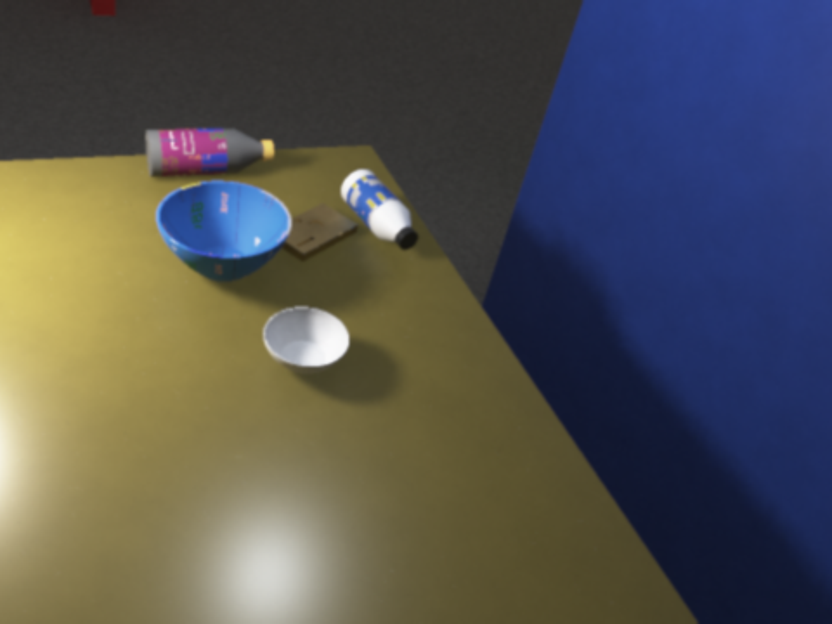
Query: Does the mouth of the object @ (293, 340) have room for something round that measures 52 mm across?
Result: Yep.
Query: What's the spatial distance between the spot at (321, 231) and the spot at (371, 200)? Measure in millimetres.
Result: 83
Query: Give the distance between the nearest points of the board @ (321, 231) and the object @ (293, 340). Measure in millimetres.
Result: 136
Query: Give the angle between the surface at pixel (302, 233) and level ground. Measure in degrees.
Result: 2
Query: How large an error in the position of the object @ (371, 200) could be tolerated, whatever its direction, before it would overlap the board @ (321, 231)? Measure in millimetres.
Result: 11
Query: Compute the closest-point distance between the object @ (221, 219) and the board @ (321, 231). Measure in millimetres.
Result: 29
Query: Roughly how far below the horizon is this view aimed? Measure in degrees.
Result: 39
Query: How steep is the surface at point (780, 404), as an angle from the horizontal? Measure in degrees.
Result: 90
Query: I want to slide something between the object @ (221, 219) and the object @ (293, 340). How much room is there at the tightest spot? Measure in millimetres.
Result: 71
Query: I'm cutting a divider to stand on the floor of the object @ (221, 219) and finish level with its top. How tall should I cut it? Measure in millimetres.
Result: 71
